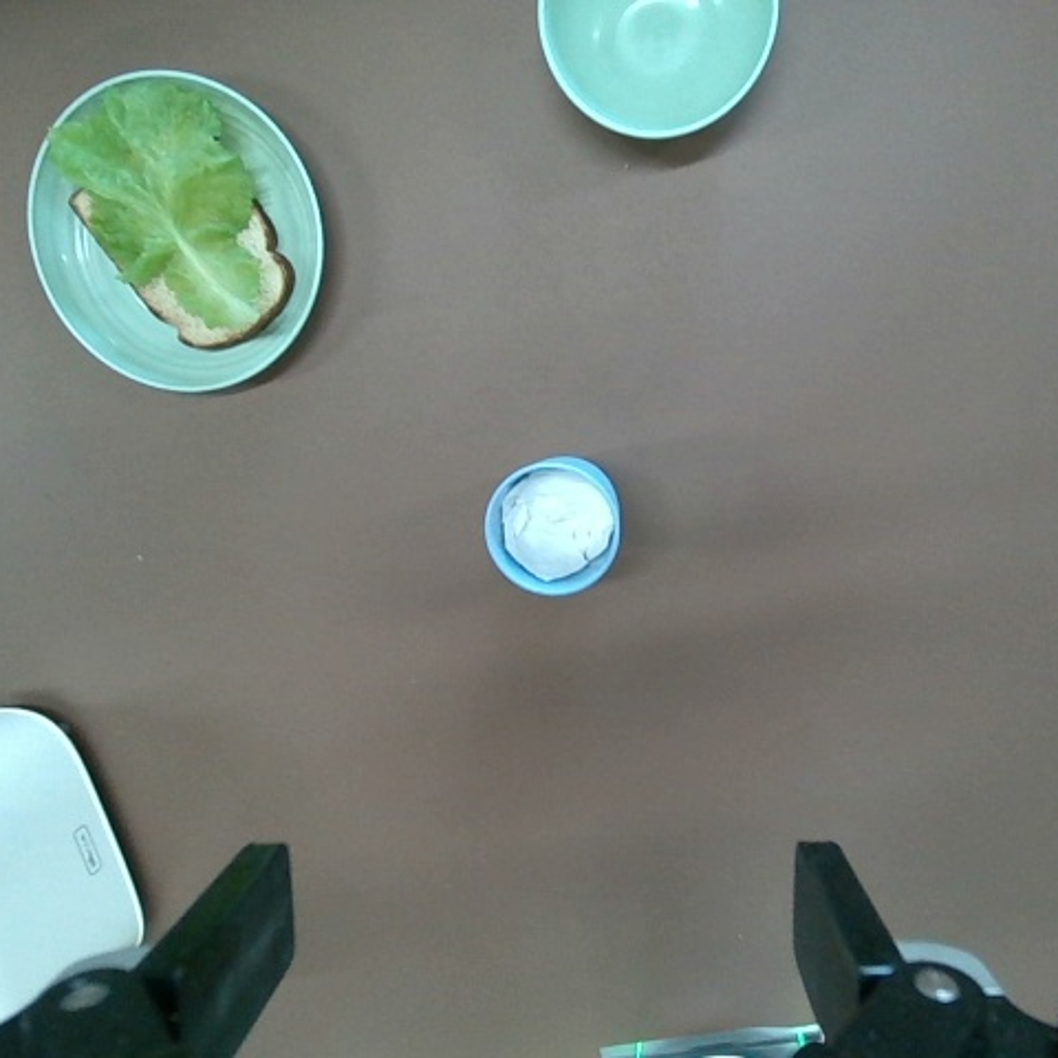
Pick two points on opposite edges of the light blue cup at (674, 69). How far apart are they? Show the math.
Actual size ≈ 12.0 cm
Edges: (552, 69), (761, 69)
Apparent size = 761 - 552 = 209 px
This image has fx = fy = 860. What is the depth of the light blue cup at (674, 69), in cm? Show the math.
Distance from the camera = focal length × actual size / apparent size = 860 × 12.0 / 209 = 49.4 cm
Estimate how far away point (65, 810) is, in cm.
63.4
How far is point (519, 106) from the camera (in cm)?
54.1
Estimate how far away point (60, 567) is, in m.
0.64
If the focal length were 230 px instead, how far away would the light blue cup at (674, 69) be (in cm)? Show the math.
Distance from the camera = focal length × actual size / apparent size = 230 × 12.0 / 209 = 13.2 cm
